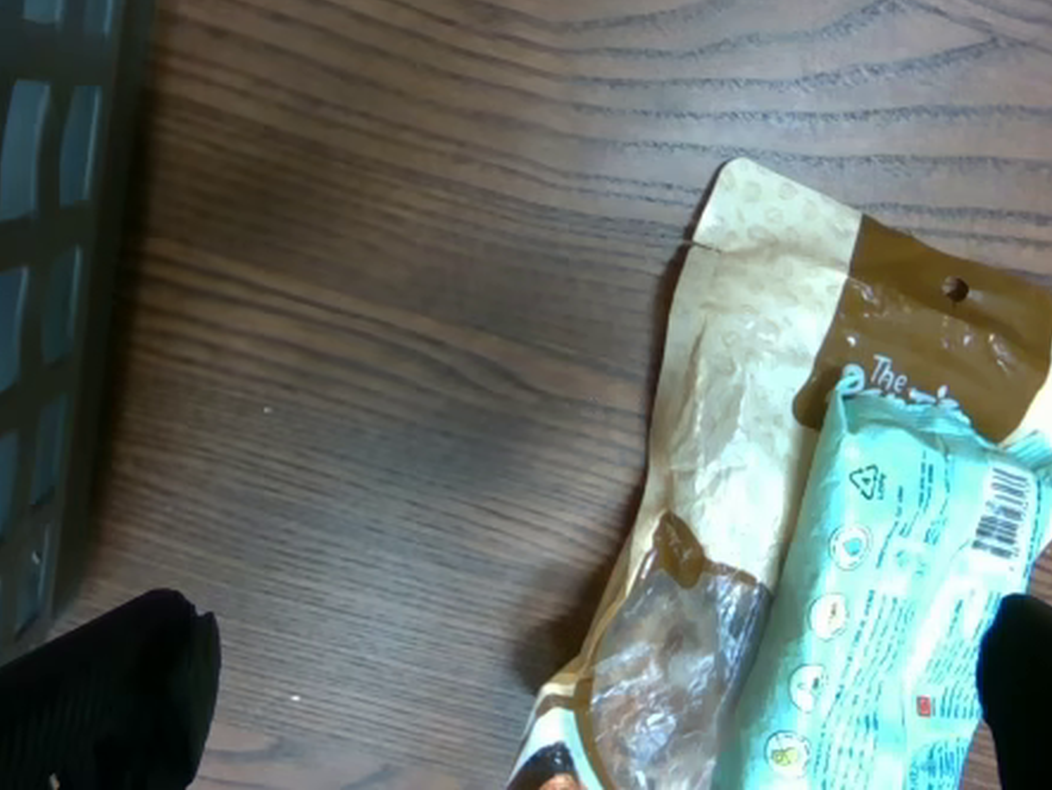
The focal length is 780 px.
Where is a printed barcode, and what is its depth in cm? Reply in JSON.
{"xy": [1005, 508], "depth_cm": 21.4}
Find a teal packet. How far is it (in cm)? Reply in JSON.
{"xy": [927, 503], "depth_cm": 20.5}
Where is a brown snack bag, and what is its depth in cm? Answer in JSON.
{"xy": [819, 301], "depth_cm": 21.4}
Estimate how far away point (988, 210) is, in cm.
22.6
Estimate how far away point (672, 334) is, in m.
0.220
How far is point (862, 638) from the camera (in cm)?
20.4
